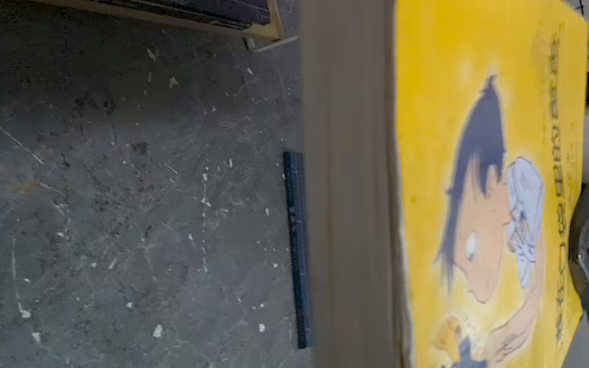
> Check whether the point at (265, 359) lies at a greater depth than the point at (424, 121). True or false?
True.
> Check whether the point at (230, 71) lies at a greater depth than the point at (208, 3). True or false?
True.
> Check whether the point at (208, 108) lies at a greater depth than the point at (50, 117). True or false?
True.
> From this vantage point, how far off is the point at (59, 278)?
About 281 mm.
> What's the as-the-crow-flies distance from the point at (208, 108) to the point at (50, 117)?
About 137 mm.
